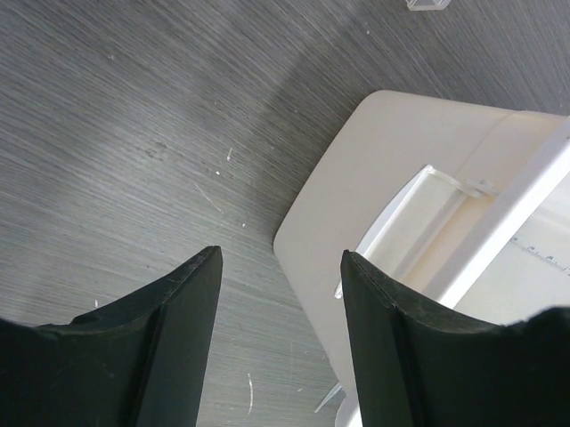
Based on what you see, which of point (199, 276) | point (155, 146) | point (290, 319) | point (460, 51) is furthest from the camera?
point (290, 319)

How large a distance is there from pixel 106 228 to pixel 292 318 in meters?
0.219

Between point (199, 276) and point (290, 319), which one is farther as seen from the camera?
point (290, 319)

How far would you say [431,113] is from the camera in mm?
228

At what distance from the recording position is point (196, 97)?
0.804ft

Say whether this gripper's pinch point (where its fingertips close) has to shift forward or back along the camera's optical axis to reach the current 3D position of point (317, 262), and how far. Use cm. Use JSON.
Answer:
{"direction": "forward", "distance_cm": 10.5}

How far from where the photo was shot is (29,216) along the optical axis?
0.783 ft

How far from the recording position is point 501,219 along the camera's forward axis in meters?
0.149

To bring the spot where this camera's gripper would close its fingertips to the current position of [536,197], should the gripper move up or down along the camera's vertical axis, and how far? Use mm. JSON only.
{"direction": "up", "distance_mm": 24}

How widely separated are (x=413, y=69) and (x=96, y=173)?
0.270 meters

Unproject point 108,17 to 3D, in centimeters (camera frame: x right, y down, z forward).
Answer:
(-10.5, -11.8, 20.5)

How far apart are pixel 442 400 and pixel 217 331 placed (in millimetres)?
323

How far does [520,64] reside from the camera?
35.0 centimetres

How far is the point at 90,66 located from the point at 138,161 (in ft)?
0.218

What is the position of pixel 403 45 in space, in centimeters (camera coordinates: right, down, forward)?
(9.8, -14.1, 28.9)

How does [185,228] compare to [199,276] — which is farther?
[185,228]

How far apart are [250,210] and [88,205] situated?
0.125m

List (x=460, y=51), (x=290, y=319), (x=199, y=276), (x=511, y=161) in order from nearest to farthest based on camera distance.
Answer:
(x=199, y=276) → (x=511, y=161) → (x=460, y=51) → (x=290, y=319)

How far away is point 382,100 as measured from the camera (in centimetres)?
27.7

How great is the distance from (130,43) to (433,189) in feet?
0.655

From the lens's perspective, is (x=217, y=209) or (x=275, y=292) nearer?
(x=217, y=209)

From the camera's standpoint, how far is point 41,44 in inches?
7.84

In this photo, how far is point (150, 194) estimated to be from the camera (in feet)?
0.866

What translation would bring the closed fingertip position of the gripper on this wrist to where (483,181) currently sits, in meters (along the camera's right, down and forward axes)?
(0.096, -0.033, 0.015)

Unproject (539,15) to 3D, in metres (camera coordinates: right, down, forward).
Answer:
(0.243, -0.191, 0.331)

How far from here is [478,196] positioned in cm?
16.3

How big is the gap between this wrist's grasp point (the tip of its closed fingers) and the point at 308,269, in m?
0.119
